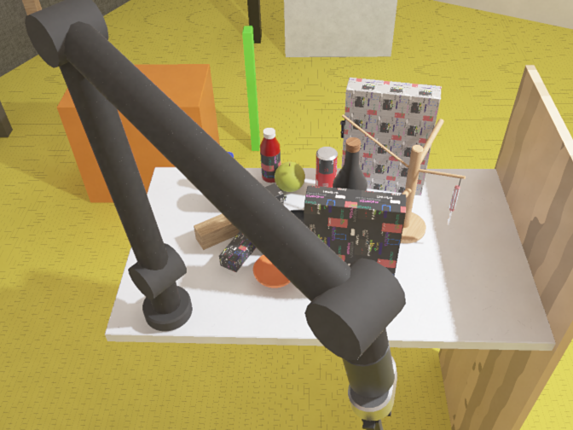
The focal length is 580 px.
What's the depth to the block at <214, 231>? Estimated at 4.5 ft.
Check if the box at <357, 223> is closer to camera than the can at <326, 166>. Reply YES or NO. YES
how far is it point <395, 227> to the bottle at <269, 155> approx 1.5 ft
hey which is further back, point <29, 278> or the bottle at <269, 155> That would be point <29, 278>.
Has point <208, 124> got more than 14 ft of space between it and the camera? Reply YES or NO. NO
